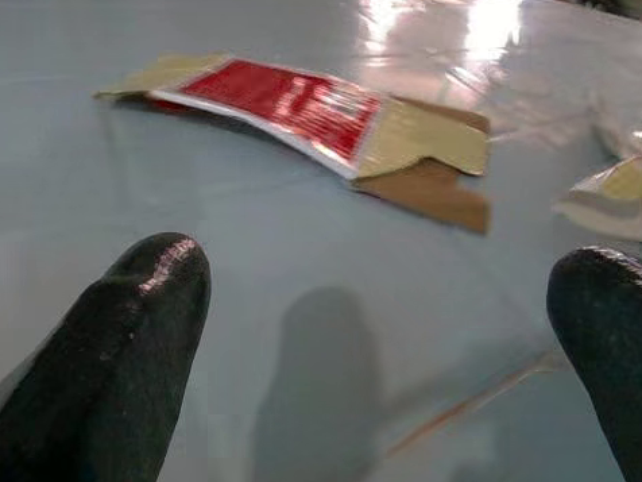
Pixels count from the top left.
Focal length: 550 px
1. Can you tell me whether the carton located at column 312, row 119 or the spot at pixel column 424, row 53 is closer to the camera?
I'd say the carton located at column 312, row 119.
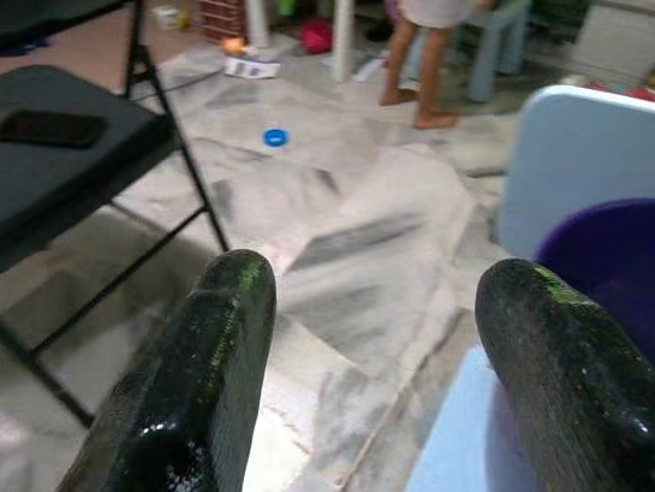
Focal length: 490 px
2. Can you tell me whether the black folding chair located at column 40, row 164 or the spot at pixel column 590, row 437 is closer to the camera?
I'd say the spot at pixel column 590, row 437.
